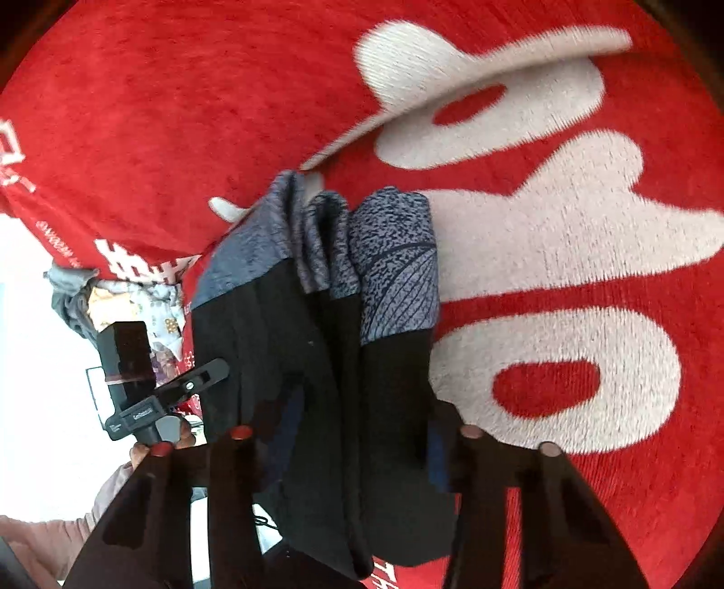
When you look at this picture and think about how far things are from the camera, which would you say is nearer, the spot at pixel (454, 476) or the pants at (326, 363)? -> The spot at pixel (454, 476).
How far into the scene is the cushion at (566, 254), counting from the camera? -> Its depth is about 8.1cm.
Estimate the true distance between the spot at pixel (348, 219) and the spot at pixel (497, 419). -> The distance is about 11.4cm.
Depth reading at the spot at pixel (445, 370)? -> Around 12.0cm.
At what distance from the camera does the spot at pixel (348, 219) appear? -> Roughly 12.9cm from the viewpoint.
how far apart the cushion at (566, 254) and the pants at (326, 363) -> The distance is about 11.0cm.
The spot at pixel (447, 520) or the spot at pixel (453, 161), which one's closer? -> The spot at pixel (447, 520), it seems.
